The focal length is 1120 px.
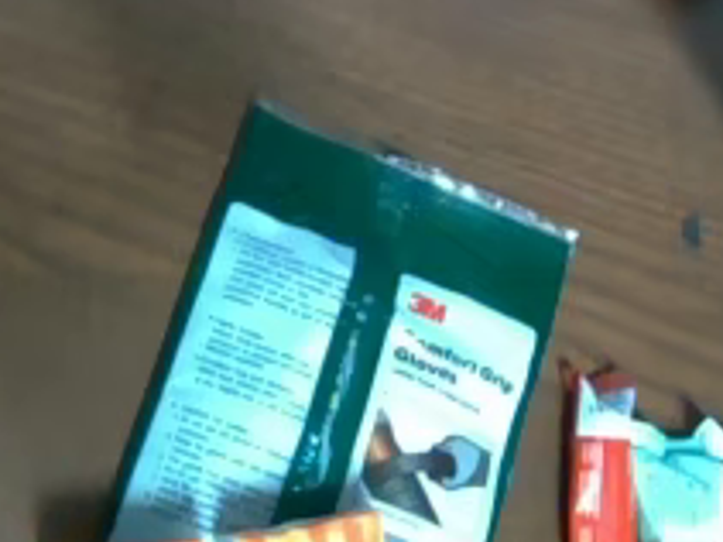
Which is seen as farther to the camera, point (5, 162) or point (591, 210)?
point (591, 210)

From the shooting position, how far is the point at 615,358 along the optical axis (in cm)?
46.3

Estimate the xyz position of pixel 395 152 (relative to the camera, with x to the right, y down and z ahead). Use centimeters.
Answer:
(1.2, -4.7, 45.0)

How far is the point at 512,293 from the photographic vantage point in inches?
17.54

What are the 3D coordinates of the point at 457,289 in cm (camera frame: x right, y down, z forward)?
(3.5, 0.7, 43.6)

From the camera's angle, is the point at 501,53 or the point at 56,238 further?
the point at 501,53

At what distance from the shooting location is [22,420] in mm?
371

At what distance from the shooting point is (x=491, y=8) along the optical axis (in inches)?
19.19

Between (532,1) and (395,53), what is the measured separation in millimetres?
74

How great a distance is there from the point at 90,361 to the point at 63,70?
0.366 feet

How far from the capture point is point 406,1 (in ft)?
1.550

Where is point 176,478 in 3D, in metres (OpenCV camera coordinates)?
(-0.064, 0.071, 0.378)

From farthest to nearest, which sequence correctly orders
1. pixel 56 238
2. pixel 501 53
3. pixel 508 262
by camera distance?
1. pixel 501 53
2. pixel 508 262
3. pixel 56 238

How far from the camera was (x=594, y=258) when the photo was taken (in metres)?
0.472

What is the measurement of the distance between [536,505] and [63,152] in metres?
0.221

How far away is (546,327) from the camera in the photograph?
1.473ft

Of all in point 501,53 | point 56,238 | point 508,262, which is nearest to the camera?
point 56,238

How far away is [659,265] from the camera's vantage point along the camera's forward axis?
482 millimetres

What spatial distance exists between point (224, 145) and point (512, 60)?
137 mm

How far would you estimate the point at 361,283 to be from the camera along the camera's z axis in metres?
0.422

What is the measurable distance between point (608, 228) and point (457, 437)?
4.72 inches

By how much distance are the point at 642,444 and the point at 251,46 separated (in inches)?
8.42
